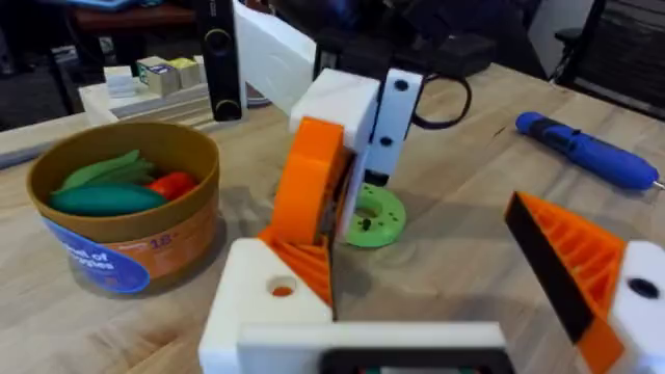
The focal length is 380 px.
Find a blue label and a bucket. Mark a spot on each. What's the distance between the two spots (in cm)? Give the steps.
Blue label: pixel (114, 271), depth ≈ 28.8 cm
Bucket: pixel (135, 250), depth ≈ 27.7 cm
Offset in the image plane ≈ 2.8 cm
Depth offset = 28.8 − 27.7 = 1.1 cm
Total distance = √(offset in the image plane² + depth offset²) = √(2.8² + 1.1²) = 3.0 cm
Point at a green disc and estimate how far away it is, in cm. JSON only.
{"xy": [379, 216], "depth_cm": 40.3}
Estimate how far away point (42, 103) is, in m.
2.29
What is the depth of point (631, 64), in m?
1.43
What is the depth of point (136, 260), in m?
0.28
